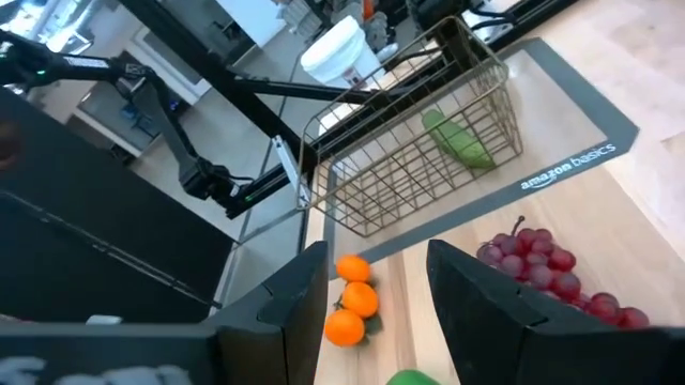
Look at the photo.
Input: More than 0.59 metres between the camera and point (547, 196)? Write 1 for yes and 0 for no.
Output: 0
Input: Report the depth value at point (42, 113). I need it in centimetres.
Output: Around 185.6 centimetres
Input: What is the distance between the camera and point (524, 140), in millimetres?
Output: Around 422 millimetres
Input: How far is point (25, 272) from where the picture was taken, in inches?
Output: Around 60.6 inches
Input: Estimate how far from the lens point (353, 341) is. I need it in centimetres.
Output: Around 37.7 centimetres
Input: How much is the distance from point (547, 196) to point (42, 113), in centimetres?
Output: Around 242.0 centimetres
